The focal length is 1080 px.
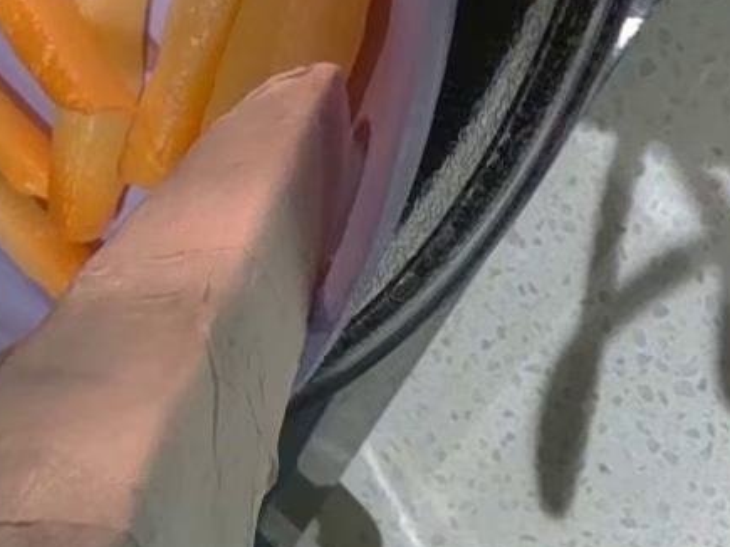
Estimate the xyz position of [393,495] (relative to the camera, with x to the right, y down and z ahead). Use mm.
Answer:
(8, 53, 269)

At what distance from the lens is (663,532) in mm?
220

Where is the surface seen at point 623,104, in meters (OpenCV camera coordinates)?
(0.046, -0.030, 0.190)

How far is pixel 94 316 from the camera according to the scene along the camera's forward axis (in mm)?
95

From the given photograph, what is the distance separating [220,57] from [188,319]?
7.1 centimetres

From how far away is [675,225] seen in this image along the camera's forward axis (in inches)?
7.59

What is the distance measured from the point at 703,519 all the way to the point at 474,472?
57 mm

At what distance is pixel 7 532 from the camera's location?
0.077 meters

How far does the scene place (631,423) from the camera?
21.6 centimetres

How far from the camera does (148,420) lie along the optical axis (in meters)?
0.083

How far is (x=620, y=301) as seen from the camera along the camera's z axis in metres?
0.207

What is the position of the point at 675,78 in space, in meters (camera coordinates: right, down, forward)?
(0.054, -0.034, 0.181)

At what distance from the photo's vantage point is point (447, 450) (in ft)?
0.826

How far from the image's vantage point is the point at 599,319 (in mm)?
211
